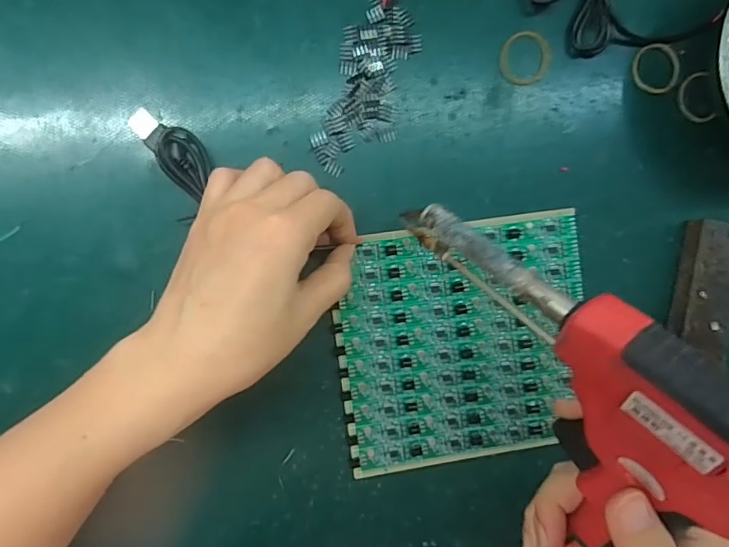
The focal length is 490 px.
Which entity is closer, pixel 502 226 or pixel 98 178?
pixel 98 178

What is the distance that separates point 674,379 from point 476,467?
0.16 meters

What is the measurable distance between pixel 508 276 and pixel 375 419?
125 millimetres

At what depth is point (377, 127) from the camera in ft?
0.93

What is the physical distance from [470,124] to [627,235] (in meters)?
0.12

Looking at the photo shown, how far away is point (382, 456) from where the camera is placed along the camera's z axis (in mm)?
297

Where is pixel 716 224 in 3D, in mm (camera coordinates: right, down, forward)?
(209, -29, 303)

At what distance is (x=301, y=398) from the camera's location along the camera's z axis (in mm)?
291

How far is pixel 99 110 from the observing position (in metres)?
0.26

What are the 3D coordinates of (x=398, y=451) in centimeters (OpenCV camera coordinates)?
(2.0, 10.7, 29.8)

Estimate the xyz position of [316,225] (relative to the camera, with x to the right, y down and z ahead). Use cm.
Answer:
(-2.3, -2.3, 22.8)

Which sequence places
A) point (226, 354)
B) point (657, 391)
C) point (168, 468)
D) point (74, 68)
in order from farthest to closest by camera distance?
point (168, 468), point (74, 68), point (226, 354), point (657, 391)

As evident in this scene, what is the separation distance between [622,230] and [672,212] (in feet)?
0.11

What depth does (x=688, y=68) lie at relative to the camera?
12.17 inches

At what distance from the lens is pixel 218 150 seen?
0.27m

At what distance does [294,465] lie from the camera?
29.1 cm

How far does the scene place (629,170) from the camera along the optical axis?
309mm

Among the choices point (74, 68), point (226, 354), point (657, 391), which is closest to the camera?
point (657, 391)

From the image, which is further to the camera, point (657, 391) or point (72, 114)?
point (72, 114)

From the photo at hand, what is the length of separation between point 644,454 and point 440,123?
195mm

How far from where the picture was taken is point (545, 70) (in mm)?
298

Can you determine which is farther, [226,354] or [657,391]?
[226,354]

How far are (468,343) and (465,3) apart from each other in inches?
7.89
